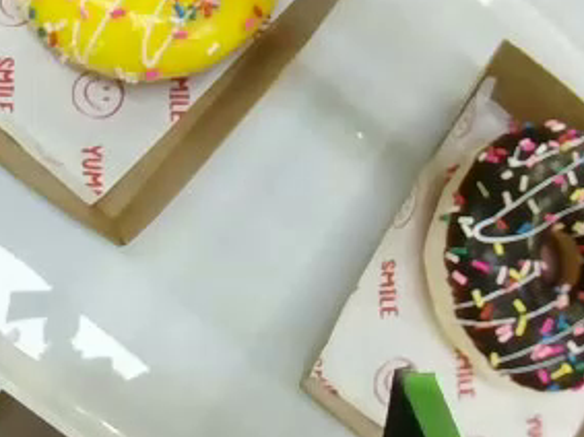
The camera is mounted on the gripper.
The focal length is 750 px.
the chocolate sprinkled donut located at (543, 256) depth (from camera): 24.7 centimeters
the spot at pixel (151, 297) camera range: 24.3 centimeters
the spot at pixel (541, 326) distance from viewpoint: 24.1 centimeters
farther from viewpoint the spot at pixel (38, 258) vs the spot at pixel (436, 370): The spot at pixel (436, 370)
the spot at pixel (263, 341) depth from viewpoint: 25.2 centimeters
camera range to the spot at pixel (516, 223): 24.1 centimeters
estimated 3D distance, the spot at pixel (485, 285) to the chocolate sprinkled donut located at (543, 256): 2.5 centimeters
